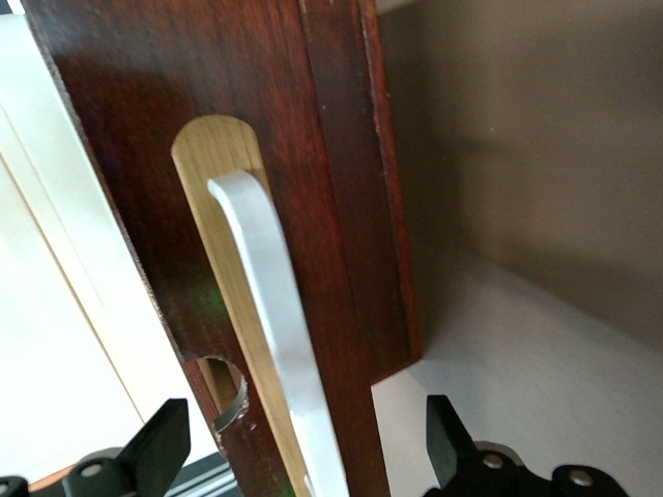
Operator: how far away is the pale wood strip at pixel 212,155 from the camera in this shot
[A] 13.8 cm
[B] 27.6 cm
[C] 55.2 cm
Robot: [A]
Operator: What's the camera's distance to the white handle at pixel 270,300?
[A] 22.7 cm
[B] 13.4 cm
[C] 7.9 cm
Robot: [B]
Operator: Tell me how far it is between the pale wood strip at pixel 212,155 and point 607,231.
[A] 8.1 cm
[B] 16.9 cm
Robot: [B]
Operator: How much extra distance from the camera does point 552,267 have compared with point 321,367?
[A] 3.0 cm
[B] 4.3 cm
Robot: [A]
